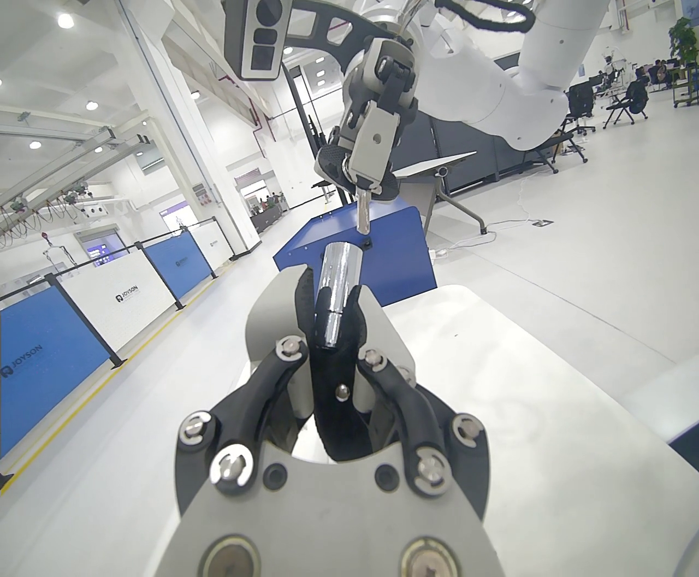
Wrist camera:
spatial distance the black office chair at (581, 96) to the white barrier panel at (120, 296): 331.1 in
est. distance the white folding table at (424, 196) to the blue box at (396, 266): 78.4 in
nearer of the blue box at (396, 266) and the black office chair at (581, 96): The blue box
